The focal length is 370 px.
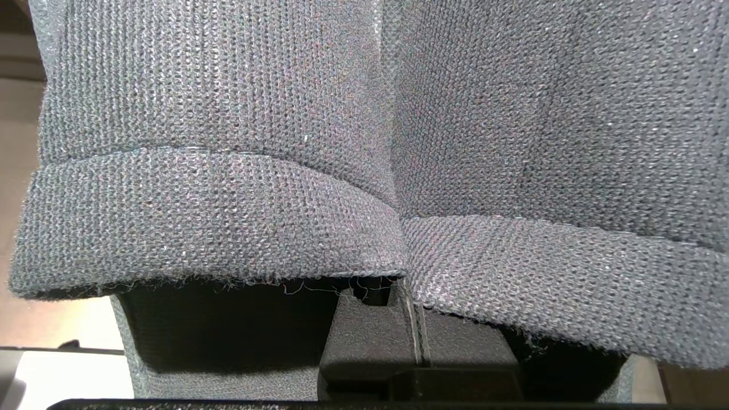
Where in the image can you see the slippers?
[364, 171]

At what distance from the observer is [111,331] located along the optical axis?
65.6cm

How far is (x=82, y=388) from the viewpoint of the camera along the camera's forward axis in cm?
39.2

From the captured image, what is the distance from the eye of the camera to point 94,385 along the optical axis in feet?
1.293
